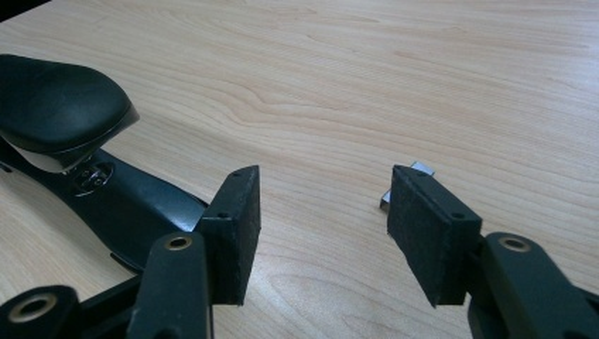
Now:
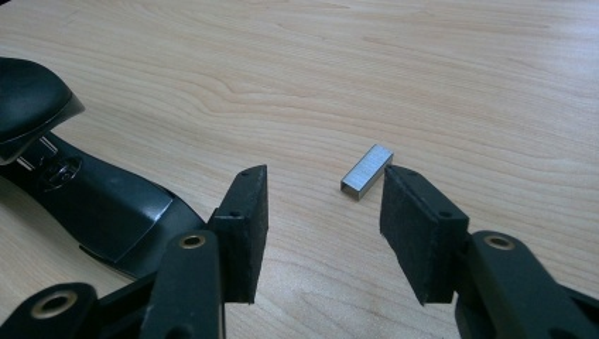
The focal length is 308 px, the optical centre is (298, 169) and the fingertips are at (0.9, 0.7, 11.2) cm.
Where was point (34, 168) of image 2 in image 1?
[68, 173]
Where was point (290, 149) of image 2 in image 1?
[324, 162]
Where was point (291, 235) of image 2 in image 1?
[329, 252]
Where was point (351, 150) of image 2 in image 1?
[387, 166]
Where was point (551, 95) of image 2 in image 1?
[596, 117]
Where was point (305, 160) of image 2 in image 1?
[341, 175]
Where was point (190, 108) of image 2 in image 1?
[220, 116]
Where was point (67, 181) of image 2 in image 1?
[98, 187]
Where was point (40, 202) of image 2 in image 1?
[71, 207]
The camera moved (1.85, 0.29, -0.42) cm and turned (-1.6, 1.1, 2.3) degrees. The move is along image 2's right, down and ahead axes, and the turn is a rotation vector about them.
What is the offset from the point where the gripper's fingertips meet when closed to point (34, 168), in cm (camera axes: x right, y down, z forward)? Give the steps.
Match in image 1: (68, 173)
Lens distortion: small
Corrected for the turn = (68, 173) rotated by (1.6, -1.1, -2.3) degrees = (59, 174)
Parallax in x = 59 - 34 = 25 px
Pixels from centre = 59 - 298 = -239 px
Depth = (focal length × move right - pixels from centre × move ahead) / parallax = (308 × 1.85 - (-239) × (-0.42)) / 25 = (569.8 - 100.38) / 25 = 469.42 / 25 = 18.8 cm
Right of the camera ≈ -16.3 cm
Down from the camera ≈ 0.0 cm
From the fingertips = (right, down, depth) - fingertips = (-16.3, 0.0, 18.8) - (0.9, 0.7, 11.2) = (-17.2, -0.7, 7.6) cm
Is that point where the fingertips would close? no
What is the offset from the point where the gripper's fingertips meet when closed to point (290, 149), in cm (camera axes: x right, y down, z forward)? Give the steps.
Match in image 1: (324, 162)
Lens distortion: small
Corrected for the turn = (324, 162) rotated by (1.6, -1.1, -2.3) degrees = (318, 152)
Parallax in x = 318 - 290 = 28 px
Pixels from centre = 318 - 298 = 20 px
Depth = (focal length × move right - pixels from centre × move ahead) / parallax = (308 × 1.85 - 20 × (-0.42)) / 28 = (569.8 - (-8.4)) / 28 = 578.2 / 28 = 20.7 cm
Right of the camera = (x - centre x) × depth / focal length = (290 - 298) × 20.7 / 308 = -0.5 cm
Down from the camera = (y - centre y) × depth / focal length = (149 - 169) × 20.7 / 308 = -1.3 cm
From the fingertips = (right, down, depth) - fingertips = (-0.5, -1.3, 20.7) - (0.9, 0.7, 11.2) = (-1.4, -2.0, 9.5) cm
Is that point where the fingertips would close? no
